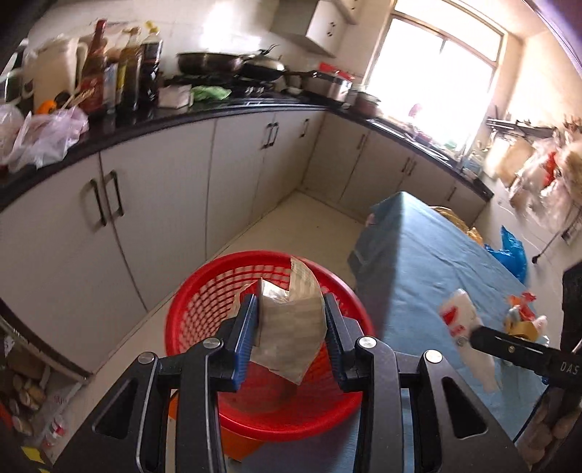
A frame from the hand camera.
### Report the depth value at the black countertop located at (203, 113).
530 millimeters

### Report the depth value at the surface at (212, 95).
602 millimeters

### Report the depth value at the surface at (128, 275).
570 millimeters

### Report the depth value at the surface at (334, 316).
94 millimeters

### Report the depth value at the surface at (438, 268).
357 millimeters

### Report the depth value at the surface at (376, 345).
74 millimeters

